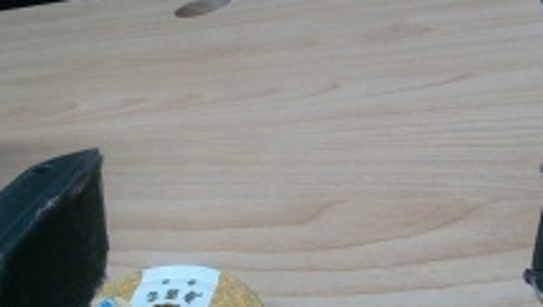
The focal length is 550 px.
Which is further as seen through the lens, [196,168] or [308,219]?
[196,168]

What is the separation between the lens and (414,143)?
23.5cm

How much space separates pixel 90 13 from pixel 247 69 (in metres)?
0.267

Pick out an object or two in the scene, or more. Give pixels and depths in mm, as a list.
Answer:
- worktop (338, 95): 285 mm

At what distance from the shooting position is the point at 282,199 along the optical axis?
0.221m

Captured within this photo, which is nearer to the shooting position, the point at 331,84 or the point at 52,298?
the point at 52,298

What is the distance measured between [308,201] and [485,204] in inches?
2.56

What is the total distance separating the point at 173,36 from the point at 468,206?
0.288m

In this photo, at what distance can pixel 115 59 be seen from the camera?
1.325ft

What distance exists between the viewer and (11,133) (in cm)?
33.3

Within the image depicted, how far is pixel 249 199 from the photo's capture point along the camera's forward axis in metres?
0.226

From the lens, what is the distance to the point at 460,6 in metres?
0.351

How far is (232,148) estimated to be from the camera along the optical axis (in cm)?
26.4

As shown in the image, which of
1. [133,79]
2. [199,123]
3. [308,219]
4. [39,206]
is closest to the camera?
[39,206]

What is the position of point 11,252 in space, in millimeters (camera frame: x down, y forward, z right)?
(12, 67, -32)

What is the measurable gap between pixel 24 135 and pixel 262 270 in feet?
0.667

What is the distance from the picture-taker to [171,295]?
15.5 centimetres

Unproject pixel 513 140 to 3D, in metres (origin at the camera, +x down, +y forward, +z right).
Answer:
(-0.005, 0.223, 0.098)
